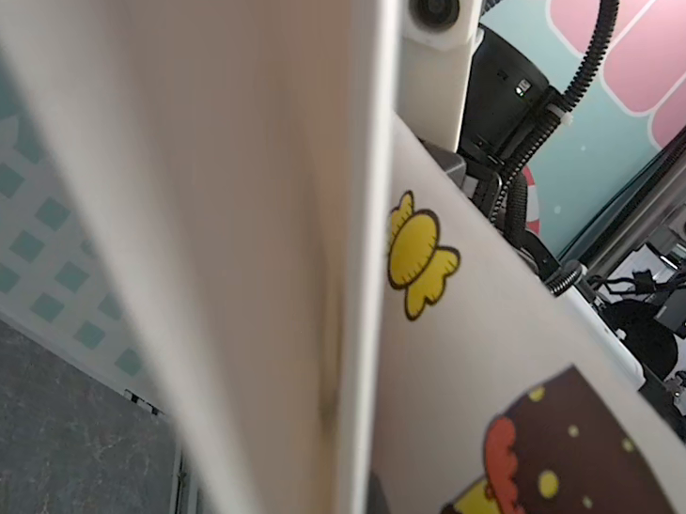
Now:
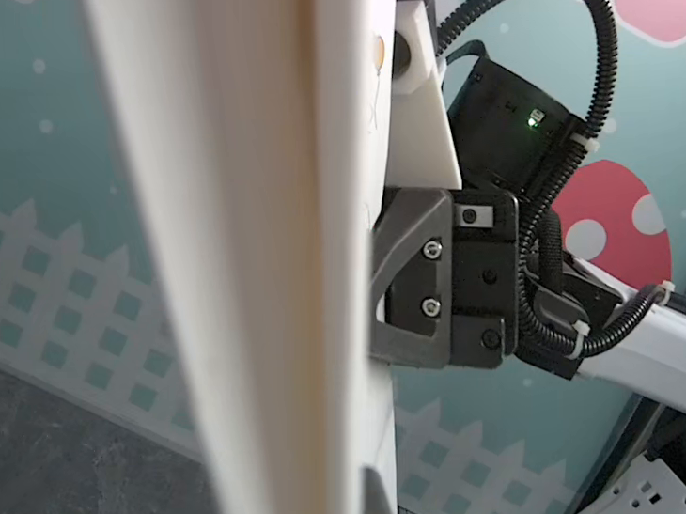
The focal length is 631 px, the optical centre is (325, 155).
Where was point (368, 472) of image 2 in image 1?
moved
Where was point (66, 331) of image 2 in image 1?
out of view
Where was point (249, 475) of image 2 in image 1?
moved
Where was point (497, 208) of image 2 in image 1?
moved
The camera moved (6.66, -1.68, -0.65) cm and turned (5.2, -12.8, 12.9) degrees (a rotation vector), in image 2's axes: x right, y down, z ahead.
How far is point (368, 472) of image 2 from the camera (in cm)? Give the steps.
Same point in image 1: it moved, so can't triangulate
Depth ≈ 9.2 cm
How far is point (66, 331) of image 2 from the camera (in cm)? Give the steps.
Same point in image 1: out of view, so can't triangulate
Depth ≈ 77.3 cm
